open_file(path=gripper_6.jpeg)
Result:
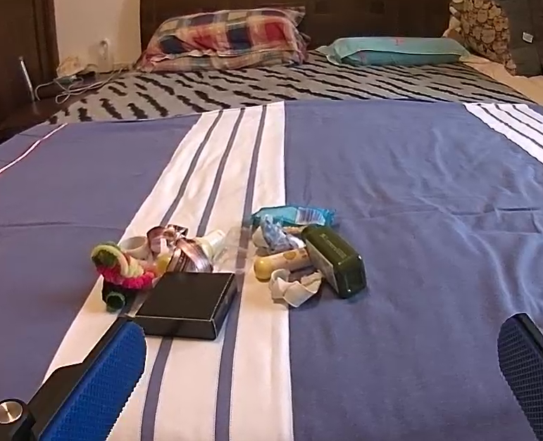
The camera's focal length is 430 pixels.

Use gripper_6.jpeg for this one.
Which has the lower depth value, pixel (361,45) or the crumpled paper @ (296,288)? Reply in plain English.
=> Pretty sure it's the crumpled paper @ (296,288).
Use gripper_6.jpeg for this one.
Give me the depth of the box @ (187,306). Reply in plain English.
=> It's about 34.7 centimeters away.
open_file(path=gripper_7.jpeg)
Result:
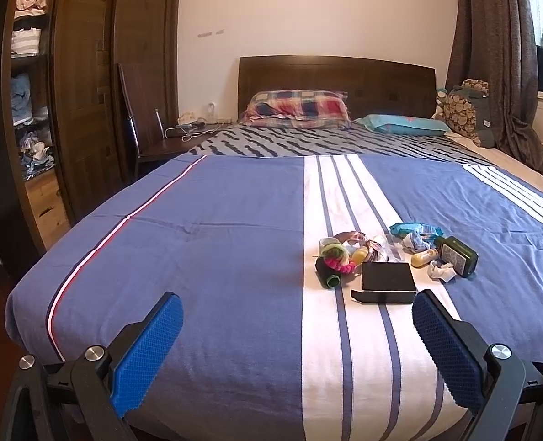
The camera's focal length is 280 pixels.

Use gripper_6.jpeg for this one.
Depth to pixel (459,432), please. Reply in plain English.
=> It's 24.6 centimeters away.
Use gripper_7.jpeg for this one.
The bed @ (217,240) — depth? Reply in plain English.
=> I'd estimate 49.5 centimeters.
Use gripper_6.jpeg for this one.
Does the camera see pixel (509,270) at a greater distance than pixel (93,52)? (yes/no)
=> No
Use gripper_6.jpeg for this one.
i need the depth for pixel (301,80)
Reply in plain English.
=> Roughly 129.7 centimeters.
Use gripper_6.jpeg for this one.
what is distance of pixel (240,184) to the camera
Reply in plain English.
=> 61.9 centimeters.
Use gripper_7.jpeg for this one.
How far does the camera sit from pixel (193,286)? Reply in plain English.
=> About 38.2 centimeters from the camera.
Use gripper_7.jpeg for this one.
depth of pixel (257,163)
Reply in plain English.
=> Roughly 94.2 centimeters from the viewpoint.
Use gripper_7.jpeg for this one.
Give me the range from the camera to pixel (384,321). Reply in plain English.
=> Close to 29.9 centimeters.
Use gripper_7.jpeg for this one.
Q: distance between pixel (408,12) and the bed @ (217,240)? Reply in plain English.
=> I'd say 217.5 centimeters.
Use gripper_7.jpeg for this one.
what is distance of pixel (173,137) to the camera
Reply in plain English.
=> Somewhere near 181.6 centimeters.
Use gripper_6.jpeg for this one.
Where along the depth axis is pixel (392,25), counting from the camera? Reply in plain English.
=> Approximately 182.1 centimeters.
